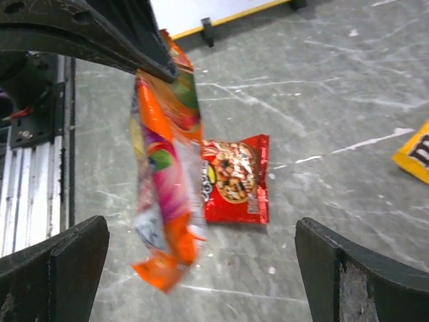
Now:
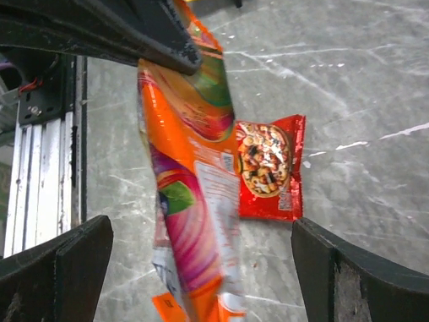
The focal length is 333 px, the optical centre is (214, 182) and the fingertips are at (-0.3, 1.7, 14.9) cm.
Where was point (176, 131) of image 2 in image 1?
[161, 118]
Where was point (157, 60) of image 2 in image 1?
[149, 70]
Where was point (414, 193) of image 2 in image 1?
[360, 197]
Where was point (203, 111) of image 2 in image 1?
[178, 110]
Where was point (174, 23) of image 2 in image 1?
[161, 47]
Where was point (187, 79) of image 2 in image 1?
[169, 86]
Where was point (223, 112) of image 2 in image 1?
[193, 113]
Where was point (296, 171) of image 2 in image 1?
[262, 180]
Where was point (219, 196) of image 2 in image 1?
[190, 164]
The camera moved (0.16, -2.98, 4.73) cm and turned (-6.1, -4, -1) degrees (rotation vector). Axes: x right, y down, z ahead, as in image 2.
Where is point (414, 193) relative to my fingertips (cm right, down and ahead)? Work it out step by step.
Same point in image 1: (360, 197)
Lens distortion: small
With the camera's turn undone = (360, 197) rotated by (6.1, 4, 1) degrees = (389, 164)
Parallax in y = 164 - 193 = -29 px
Pixels from centre = 164 - 182 = -18 px
Depth = (focal length × move down - pixels from centre × move ahead) / parallax = (333 × (-2.98) - (-18) × 4.73) / (-29) = (-992.34 - (-85.14)) / (-29) = -907.2 / (-29) = 31.3 cm
Right of the camera ≈ 19.0 cm
Down from the camera ≈ 1.1 cm
Offset = (right, down, depth) - fingertips = (19.0, 1.1, 31.3) - (-0.3, 1.7, 14.9) = (19.3, -0.6, 16.4) cm
Between the fingers? no
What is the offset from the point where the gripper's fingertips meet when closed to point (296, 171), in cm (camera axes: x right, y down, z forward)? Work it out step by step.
Same point in image 1: (262, 180)
Lens distortion: small
With the camera's turn undone = (262, 180) rotated by (6.1, 4, 1) degrees = (287, 145)
Parallax in y = 145 - 171 = -26 px
Pixels from centre = 145 - 182 = -37 px
Depth = (focal length × move down - pixels from centre × move ahead) / parallax = (333 × (-2.98) - (-37) × 4.73) / (-26) = (-992.34 - (-175.01)) / (-26) = -817.33 / (-26) = 31.4 cm
Right of the camera = (x - centre x) × depth / focal length = (296 - 214) × 31.4 / 333 = 7.7 cm
Down from the camera = (y - centre y) × depth / focal length = (171 - 182) × 31.4 / 333 = -1.0 cm
Offset = (right, down, depth) - fingertips = (7.7, -1.0, 31.4) - (-0.3, 1.7, 14.9) = (8.0, -2.7, 16.5) cm
Between the fingers? no
